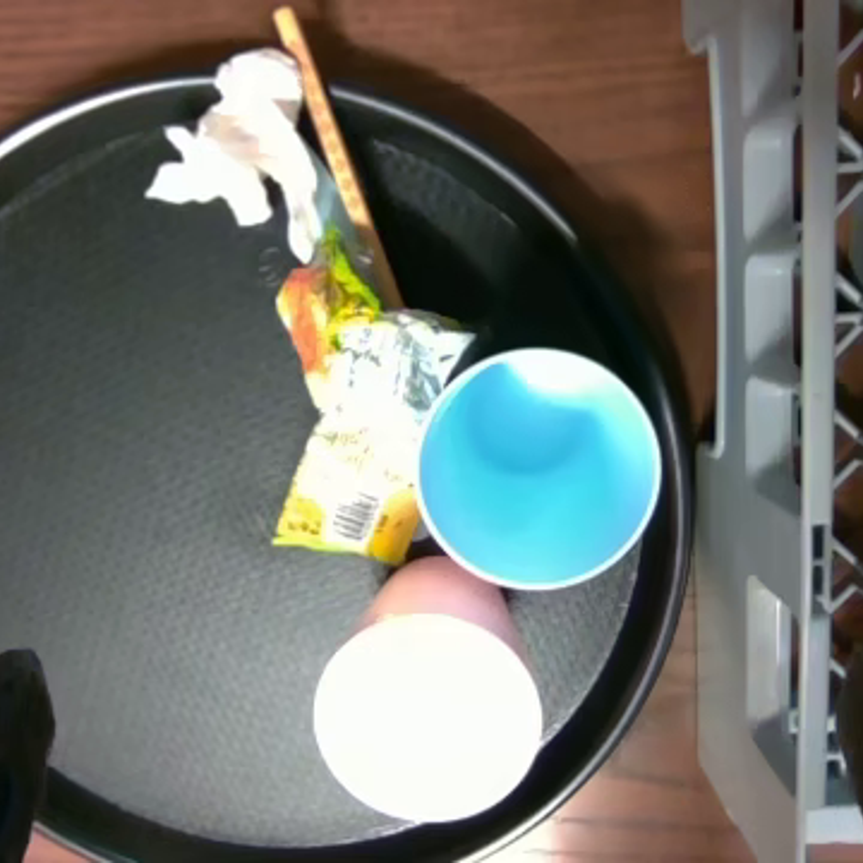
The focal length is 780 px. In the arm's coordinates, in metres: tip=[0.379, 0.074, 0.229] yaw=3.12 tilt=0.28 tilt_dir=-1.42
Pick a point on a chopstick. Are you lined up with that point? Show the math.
Chopstick: at (358, 200)
Going straight down, the gripper lands at: (472, 432)
Offset right in the picture ~ -0.043 m
Offset up in the picture ~ 0.087 m
Picture right, in the arm's axes = (cos(yaw), sin(yaw)) = (cos(3.12), sin(3.12)) = (-1.000, 0.022)
Picture up, in the arm's axes = (-sin(yaw), cos(yaw)) = (-0.022, -1.000)
Move = offset right * picture right + offset up * picture up = -0.043 * (-1.000, 0.022) + 0.087 * (-0.022, -1.000) = (0.041, -0.088) m
Target = tip + move = (0.379, 0.074) + (0.041, -0.088) = (0.420, -0.014) m
Length of the move = sqrt(0.041**2 + (-0.088)**2) = 0.097 m
Lined up (within 0.02 m)? 0.097 >= 0.02, so no
